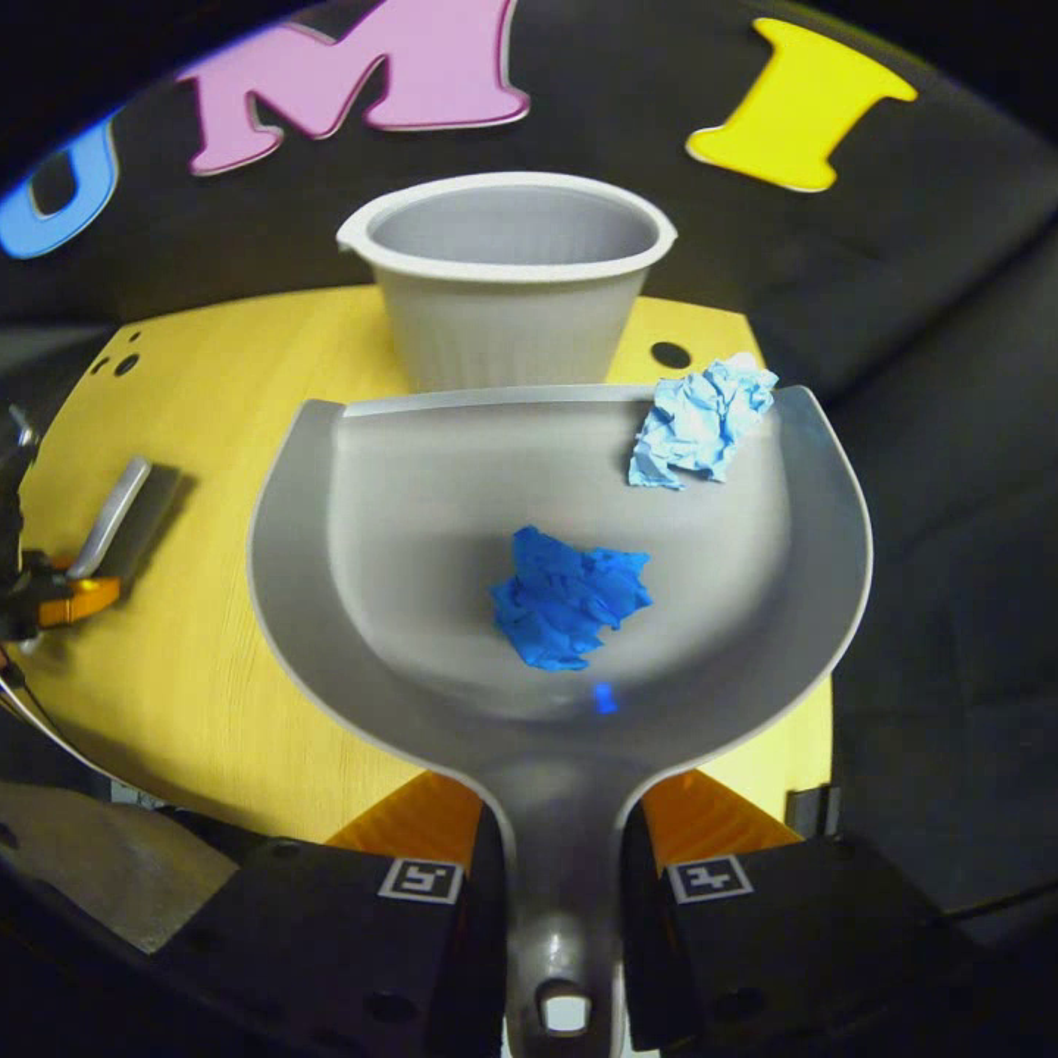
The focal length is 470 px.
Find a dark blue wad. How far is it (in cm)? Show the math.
Location: (569, 597)
Endpoints: (495, 588), (624, 619)
Apparent size = sqrt((624 - 495)^2 + (619 - 588)^2) = 133 px
Actual size ≈ 4.6 cm
Depth = focal length * actual size / apparent size = 470 * 4.6 / 133 = 16.3 cm
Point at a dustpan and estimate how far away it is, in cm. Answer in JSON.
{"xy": [434, 516], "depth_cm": 17.1}
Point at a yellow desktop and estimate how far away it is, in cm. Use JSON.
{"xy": [197, 647], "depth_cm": 30.5}
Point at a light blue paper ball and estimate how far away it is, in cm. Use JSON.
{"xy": [700, 422], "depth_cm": 16.9}
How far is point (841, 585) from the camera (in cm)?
12.6
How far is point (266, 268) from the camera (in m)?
0.435
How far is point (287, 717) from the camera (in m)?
0.294
